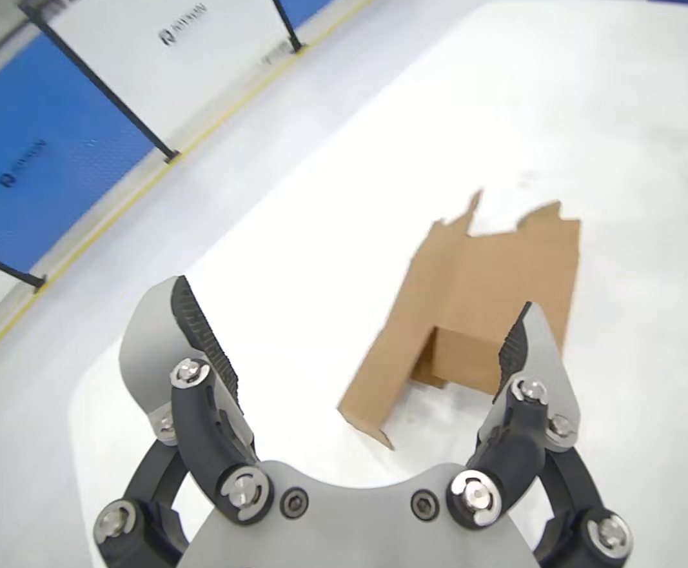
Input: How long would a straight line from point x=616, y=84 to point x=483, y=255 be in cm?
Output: 32.4
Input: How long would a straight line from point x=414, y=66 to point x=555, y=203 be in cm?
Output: 42.1
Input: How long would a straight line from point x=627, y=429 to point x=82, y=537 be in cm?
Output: 167.6
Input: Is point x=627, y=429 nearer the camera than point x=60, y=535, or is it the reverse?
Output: point x=627, y=429
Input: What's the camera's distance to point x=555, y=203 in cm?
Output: 23.8
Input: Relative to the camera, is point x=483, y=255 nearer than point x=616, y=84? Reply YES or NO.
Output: YES
